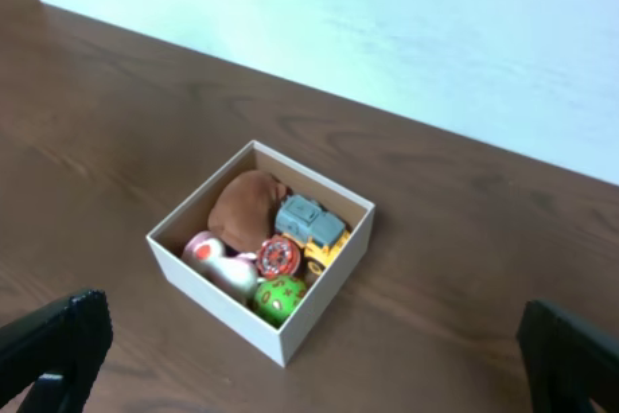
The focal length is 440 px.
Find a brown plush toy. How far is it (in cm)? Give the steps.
Location: (253, 193)
Edges: (228, 243), (269, 175)
Size in pixels = sqrt((269 - 228)^2 + (243 - 175)^2) = 79 px
Physical size: about 9.9 cm
Depth = focal length * physical size / size in pixels = 440 * 9.9 / 79 = 55.1 cm
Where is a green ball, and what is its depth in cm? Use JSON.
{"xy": [280, 293], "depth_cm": 47.1}
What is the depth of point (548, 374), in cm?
8.5
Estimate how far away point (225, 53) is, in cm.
85.0
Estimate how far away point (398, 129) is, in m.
0.742
